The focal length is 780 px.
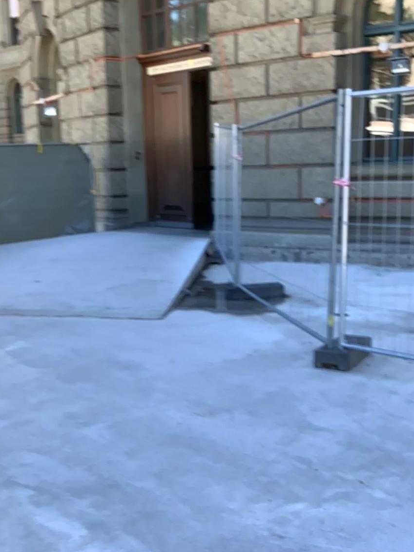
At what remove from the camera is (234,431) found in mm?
4300

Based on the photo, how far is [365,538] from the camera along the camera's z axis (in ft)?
9.93

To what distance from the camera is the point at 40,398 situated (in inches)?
192

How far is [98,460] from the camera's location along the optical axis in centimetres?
384

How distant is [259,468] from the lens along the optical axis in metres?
3.77

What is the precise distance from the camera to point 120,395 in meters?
4.95

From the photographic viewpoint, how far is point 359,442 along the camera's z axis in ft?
13.6
